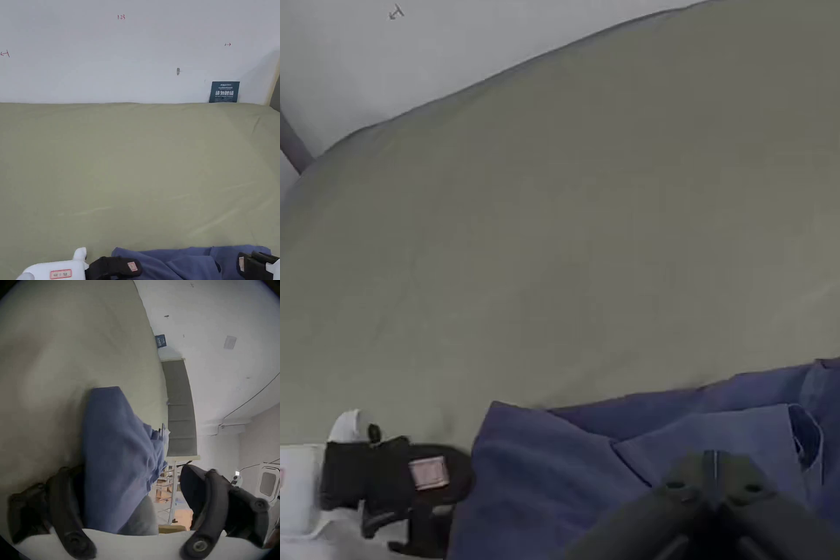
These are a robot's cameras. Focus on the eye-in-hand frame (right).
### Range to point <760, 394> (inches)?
11.5 inches

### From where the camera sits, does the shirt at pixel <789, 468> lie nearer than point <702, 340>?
yes

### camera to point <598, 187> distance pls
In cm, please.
57.8 centimeters

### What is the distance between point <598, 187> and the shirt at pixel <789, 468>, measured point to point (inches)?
16.2 inches

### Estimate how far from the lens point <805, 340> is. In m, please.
0.314 meters

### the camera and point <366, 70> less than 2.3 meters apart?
yes

